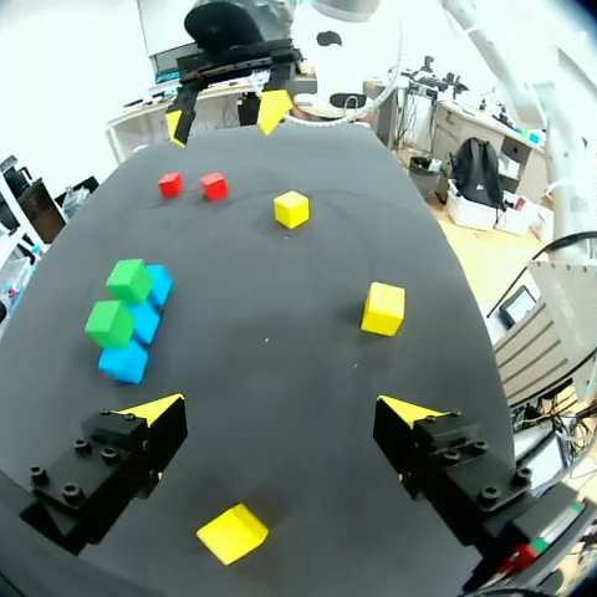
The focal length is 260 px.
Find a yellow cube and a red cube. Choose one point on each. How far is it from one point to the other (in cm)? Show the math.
Yellow cube: pixel (384, 310), depth ≈ 19.6 cm
Red cube: pixel (213, 183), depth ≈ 34.3 cm
Difference across the image ≈ 25.3 cm
Depth difference = 34.3 - 19.6 = 14.7 cm
Straight-line distance = √(difference across the image² + depth difference²) = √(25.3² + 14.7²) = 29.3 cm
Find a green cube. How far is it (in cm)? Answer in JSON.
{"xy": [111, 322], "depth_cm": 17.5}
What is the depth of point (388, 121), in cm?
199.6
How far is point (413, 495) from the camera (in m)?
0.061
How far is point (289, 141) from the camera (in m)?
0.494
